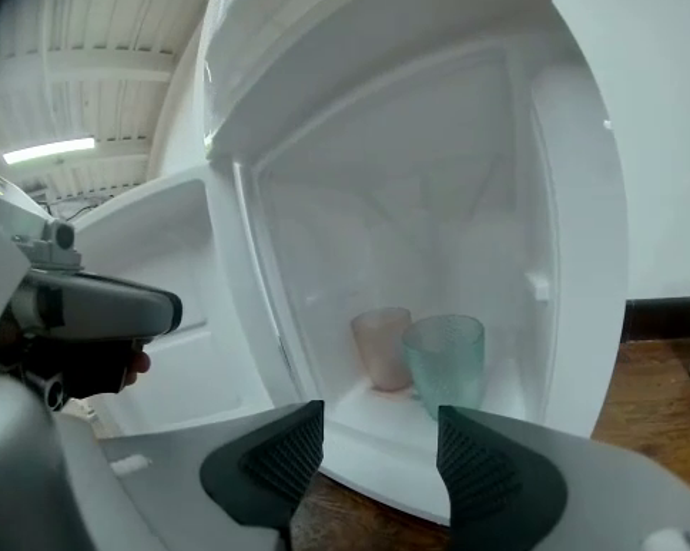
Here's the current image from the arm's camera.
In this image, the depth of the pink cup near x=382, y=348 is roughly 0.244m.
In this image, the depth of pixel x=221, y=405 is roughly 0.257m.
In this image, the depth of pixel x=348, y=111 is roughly 0.142m.
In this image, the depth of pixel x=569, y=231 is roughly 0.075m.
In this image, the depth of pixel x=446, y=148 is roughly 0.229m.
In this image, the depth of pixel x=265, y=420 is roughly 0.067m.
